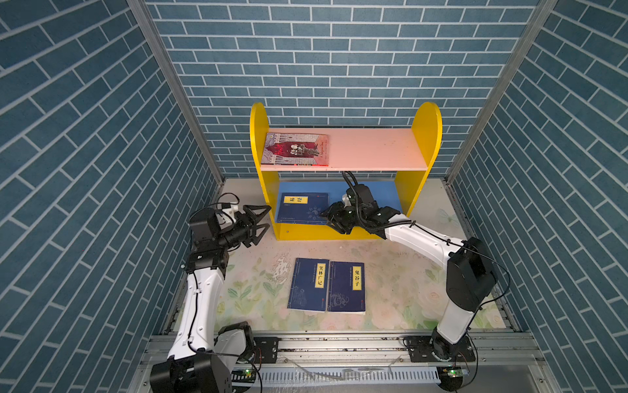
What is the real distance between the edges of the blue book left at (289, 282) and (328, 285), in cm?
14.3
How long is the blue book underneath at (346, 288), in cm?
19.3
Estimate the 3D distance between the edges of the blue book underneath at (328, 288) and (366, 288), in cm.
13.4
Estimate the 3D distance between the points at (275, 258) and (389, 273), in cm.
45.2
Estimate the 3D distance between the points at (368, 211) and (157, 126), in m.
0.765
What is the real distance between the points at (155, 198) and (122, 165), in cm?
16.4
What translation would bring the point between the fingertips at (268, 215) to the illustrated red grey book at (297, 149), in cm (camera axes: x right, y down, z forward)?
9.3, -20.4, -1.8
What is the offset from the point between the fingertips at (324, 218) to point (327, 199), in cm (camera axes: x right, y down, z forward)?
1.2, -6.7, 8.1
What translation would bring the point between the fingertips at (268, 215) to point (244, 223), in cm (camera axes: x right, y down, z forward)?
-4.0, 1.5, -10.4
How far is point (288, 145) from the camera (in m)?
0.749
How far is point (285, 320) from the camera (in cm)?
81.6
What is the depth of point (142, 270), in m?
0.747
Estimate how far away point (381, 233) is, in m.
0.647
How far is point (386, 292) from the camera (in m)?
0.875
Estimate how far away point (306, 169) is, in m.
0.705
